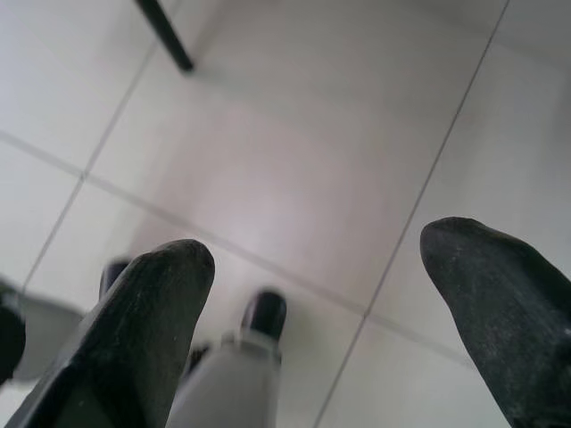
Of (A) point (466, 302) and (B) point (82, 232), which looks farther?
(B) point (82, 232)

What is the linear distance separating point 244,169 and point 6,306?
0.399 meters

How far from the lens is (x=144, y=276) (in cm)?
7.2

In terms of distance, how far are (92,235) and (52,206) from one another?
9.2 centimetres

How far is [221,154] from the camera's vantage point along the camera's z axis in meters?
0.660

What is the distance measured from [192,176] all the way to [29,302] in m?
0.320

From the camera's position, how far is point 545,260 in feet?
0.224

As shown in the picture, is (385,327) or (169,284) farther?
(385,327)

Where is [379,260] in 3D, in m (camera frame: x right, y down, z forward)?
(0.161, 0.088, 0.622)

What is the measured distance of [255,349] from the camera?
10.94 inches

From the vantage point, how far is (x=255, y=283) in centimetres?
62.6

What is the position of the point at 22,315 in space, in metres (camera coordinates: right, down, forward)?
(-0.270, 0.108, 0.370)

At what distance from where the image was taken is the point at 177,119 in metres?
0.672

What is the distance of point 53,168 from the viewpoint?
663 mm

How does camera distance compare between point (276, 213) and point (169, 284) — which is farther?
point (276, 213)

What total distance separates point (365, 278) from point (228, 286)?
235mm

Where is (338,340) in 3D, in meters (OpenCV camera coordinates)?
(0.090, 0.224, 0.619)

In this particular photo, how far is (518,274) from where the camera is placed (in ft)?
0.216

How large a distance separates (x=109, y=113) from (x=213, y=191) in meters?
0.252

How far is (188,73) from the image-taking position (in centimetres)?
68.7

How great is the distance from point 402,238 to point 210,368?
1.556 feet
